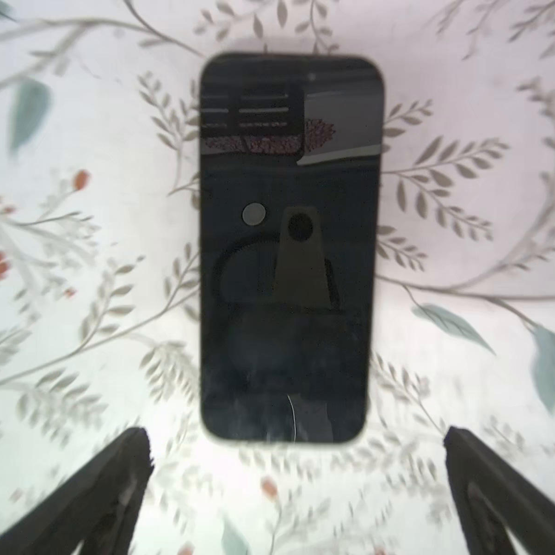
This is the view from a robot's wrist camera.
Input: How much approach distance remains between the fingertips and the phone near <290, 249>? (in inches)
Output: 2.2 inches
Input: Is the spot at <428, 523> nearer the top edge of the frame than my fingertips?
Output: No
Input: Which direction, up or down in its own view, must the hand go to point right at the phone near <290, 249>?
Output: Up
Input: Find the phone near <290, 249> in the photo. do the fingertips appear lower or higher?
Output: Lower
